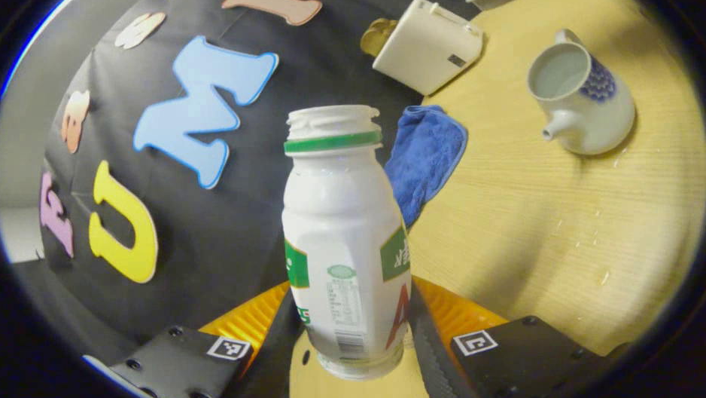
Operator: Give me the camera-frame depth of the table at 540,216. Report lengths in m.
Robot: About 0.154m.
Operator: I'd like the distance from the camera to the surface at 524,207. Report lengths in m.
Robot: About 0.176m.
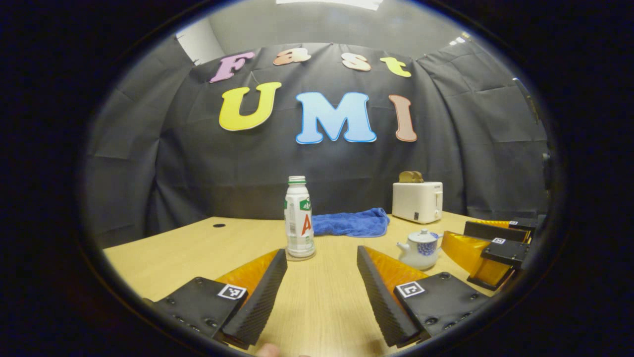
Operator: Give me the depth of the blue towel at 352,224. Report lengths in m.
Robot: About 0.510m.
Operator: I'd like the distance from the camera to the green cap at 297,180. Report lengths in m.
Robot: About 0.342m.
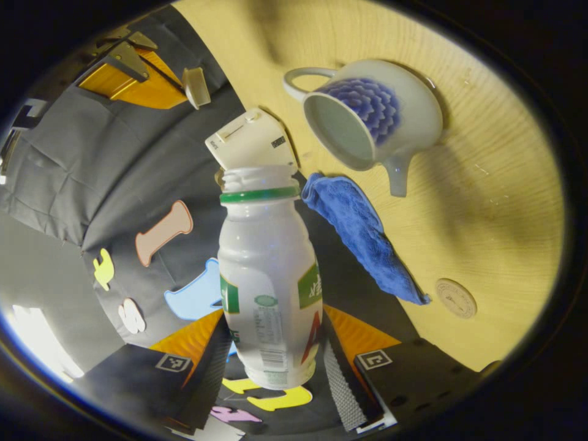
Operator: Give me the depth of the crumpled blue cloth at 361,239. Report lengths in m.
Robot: About 0.380m.
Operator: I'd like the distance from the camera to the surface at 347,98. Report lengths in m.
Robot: About 0.074m.
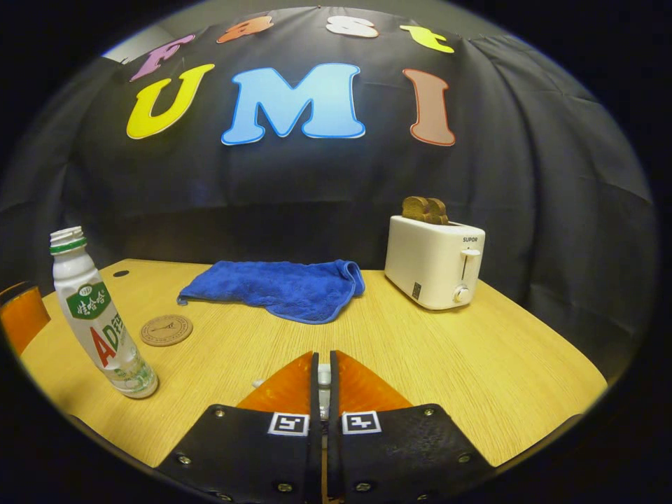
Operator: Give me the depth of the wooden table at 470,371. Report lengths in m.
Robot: About 0.199m.
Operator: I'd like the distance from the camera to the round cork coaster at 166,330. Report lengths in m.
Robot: About 0.242m.
